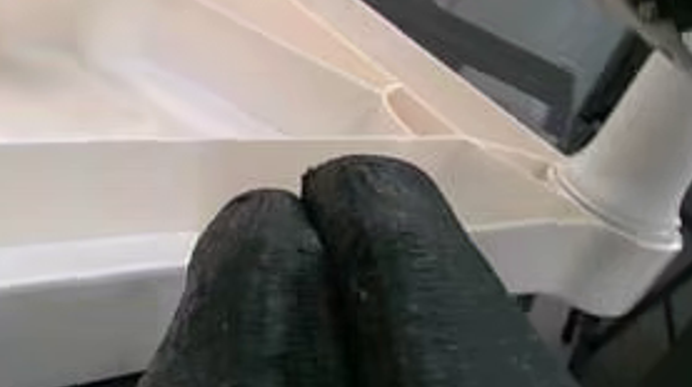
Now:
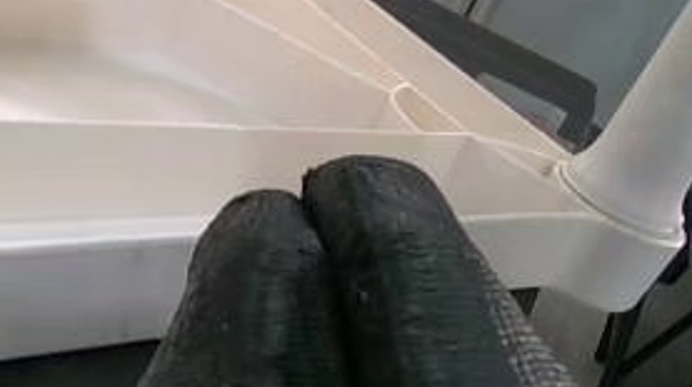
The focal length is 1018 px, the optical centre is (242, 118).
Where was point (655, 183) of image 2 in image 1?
[652, 187]
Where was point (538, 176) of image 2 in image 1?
[533, 178]
